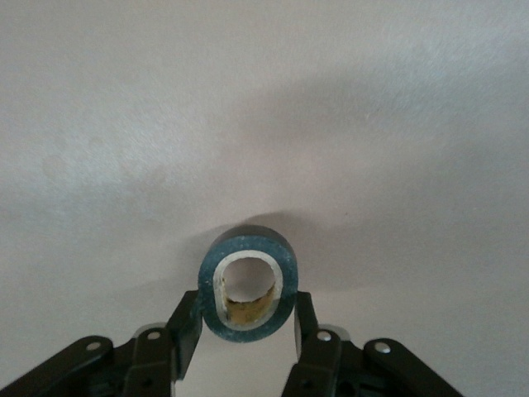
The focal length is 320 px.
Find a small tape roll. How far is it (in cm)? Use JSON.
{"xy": [237, 322], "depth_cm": 16.0}
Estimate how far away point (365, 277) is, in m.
0.19
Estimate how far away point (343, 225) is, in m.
0.18
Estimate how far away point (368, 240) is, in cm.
18.2
